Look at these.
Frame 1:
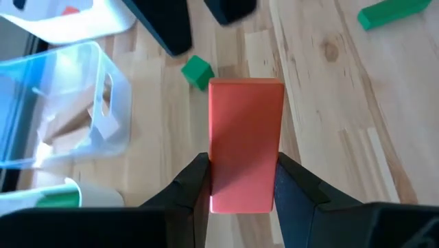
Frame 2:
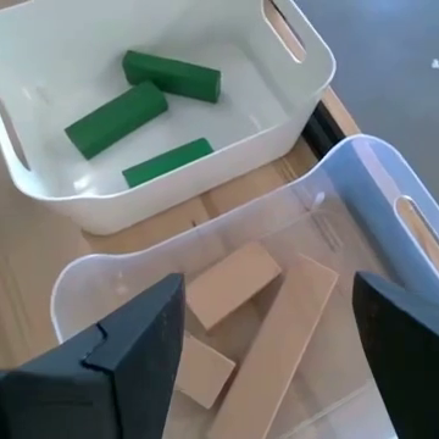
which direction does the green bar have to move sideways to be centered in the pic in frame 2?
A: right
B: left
A
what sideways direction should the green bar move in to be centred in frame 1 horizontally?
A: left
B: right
A
